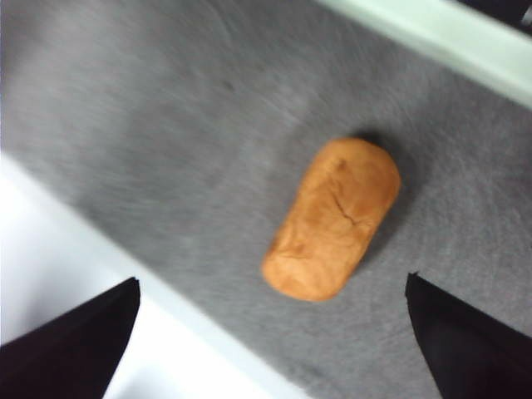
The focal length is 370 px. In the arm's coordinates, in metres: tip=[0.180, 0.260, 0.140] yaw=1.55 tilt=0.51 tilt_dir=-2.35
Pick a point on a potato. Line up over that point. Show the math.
Potato: pixel (332, 218)
Where the gripper would land: (323, 255)
Error right in the picture ≈ 0.005 m
Error up in the picture ≈ 0.019 m
Picture right, in the arm's axes = (cos(yaw), sin(yaw)) = (cos(1.55), sin(1.55)) = (0.021, 1.000)
Picture up, in the arm's axes = (-sin(yaw), cos(yaw)) = (-1.000, 0.021)
Move = error right × picture right + error up × picture up = 0.005 × (0.021, 1.000) + 0.019 × (-1.000, 0.021) = (-0.019, 0.005) m
Target = tip + move = (0.180, 0.260) + (-0.019, 0.005) = (0.161, 0.265) m
Length of the move = √((-0.019)² + 0.005²) = 0.01965 m
Lined up already (within 0.02 m)? 0.01965 < 0.02, so yes
